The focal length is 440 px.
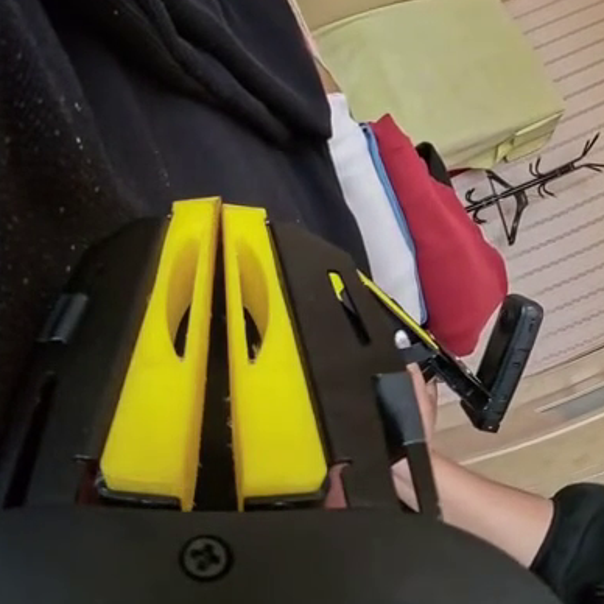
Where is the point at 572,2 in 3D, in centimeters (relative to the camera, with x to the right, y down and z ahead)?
(242.7, -233.7, 279.3)

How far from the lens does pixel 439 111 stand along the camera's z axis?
2689 mm

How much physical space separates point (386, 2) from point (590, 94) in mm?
1855

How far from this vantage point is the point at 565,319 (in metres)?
3.119

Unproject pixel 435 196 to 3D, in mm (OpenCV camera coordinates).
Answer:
(246, -182, 771)

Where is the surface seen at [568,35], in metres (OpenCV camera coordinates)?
(2.328, -2.038, 2.865)

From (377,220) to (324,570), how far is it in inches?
27.17

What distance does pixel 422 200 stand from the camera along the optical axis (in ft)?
2.512

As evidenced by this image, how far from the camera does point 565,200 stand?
303.5cm

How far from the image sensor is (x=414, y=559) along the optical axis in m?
0.055

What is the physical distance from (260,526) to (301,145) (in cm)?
46.4

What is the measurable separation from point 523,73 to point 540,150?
69.8cm

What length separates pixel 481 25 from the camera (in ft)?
8.351

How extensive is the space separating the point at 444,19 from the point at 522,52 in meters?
0.595

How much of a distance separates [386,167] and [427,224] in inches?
5.06

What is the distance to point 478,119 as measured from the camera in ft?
8.727

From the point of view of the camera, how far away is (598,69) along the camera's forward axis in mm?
2857

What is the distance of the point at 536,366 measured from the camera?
3.222 m
